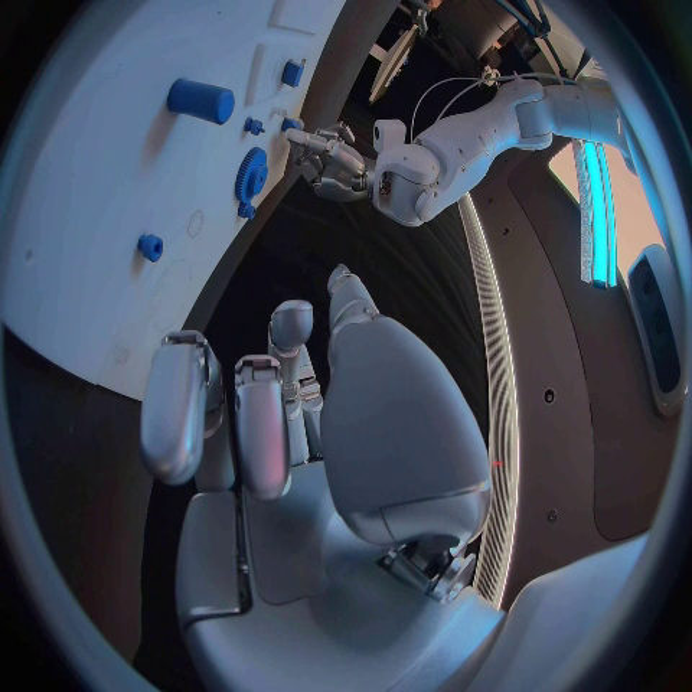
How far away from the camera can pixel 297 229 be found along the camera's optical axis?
0.638 m

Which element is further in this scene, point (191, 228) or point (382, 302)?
point (382, 302)

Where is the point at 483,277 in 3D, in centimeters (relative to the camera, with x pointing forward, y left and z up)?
(157.3, -140.8, 54.1)

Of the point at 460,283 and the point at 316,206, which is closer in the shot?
the point at 316,206

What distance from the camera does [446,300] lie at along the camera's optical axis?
113.9 centimetres

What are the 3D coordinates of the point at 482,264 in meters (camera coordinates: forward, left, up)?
(1.631, -1.457, 0.673)

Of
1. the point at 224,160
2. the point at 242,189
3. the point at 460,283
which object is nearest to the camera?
the point at 224,160

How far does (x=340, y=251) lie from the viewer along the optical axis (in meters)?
0.732

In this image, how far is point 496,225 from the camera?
63.40 inches

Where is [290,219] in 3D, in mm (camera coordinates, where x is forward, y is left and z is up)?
(630, 183, 364)

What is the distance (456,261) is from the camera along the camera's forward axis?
1.442 m

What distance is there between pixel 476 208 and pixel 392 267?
2.163m

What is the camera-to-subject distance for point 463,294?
4.386 ft

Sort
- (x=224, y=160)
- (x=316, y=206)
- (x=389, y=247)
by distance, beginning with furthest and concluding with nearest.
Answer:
1. (x=389, y=247)
2. (x=316, y=206)
3. (x=224, y=160)

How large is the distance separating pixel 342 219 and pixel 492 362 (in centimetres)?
140.6

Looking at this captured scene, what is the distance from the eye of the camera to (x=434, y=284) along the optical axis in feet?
3.608

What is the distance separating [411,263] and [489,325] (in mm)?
995

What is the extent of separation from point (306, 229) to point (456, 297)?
1121mm

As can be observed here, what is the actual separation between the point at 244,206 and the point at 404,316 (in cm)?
76.8

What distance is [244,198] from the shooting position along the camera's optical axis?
20.1cm

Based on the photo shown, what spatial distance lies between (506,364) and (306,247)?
61.47 inches

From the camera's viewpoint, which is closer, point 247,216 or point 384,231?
point 247,216

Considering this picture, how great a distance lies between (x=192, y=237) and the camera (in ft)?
0.489
